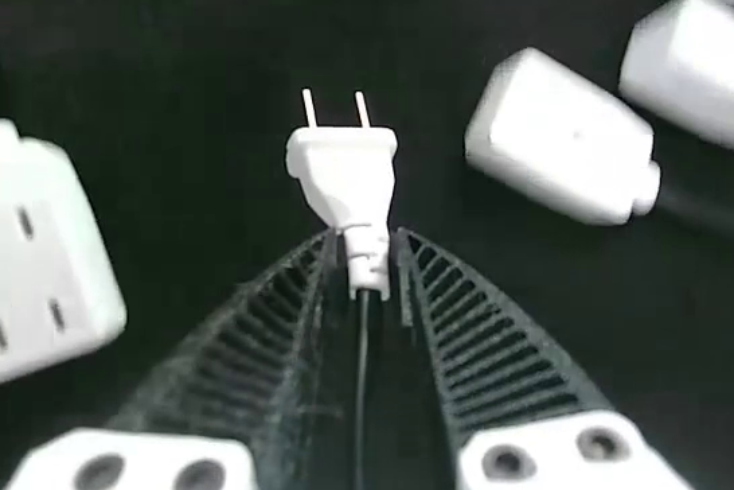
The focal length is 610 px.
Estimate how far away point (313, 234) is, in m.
0.168
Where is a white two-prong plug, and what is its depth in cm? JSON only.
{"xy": [342, 171], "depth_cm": 12.7}
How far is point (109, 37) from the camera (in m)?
0.162
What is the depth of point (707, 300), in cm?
19.6
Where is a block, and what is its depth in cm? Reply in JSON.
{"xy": [43, 260], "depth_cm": 13.5}
